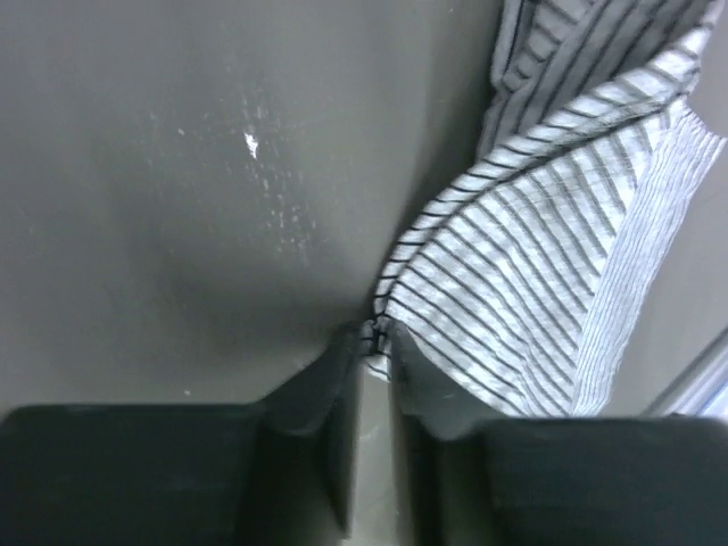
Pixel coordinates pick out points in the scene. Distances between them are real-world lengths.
How distant is pixel (485,97) from pixel (437,61)? Tell me briefly.
Looks like 0.025 m.
is pixel (570,181) closer than 0.3 m to the camera
Return a boolean.
True
Tell me how far into the scene pixel (21,36) sits, measured from the camera. Answer in a sentence.
Pixel (21,36) sits about 0.079 m away.
need distance pixel (21,36) to pixel (570,181)
Answer in a sentence.
The distance is about 0.152 m.
What is the distance between the camera and pixel (172,266)? Tell me briefly.
Around 0.108 m.
Which is at a greater distance from the camera, pixel (565,287) or pixel (485,97)? Answer in a sentence.
That's pixel (565,287).
